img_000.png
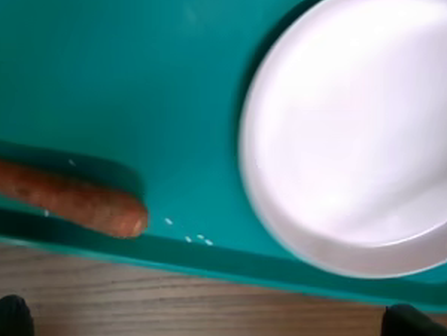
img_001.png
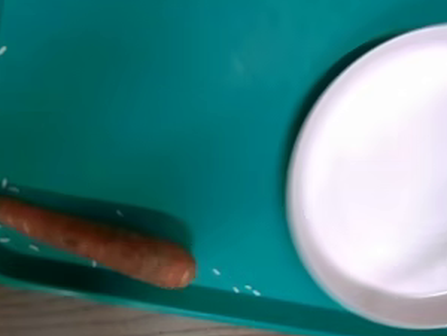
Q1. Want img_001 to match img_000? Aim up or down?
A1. Down.

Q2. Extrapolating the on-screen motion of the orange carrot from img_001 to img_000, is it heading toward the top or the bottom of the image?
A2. The top.

